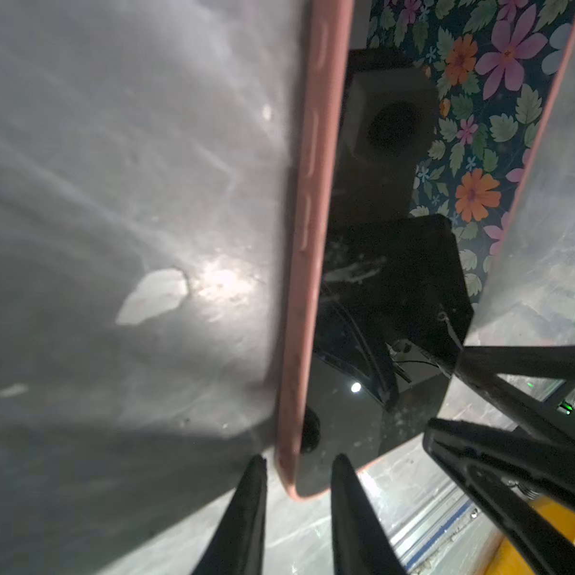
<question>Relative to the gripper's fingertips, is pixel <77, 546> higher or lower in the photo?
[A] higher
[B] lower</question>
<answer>[B]</answer>
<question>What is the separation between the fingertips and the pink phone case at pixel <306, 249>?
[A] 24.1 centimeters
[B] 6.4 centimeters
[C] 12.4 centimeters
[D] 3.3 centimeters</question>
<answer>[B]</answer>
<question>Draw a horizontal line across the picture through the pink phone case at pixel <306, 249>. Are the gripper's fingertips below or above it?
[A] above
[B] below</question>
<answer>[B]</answer>
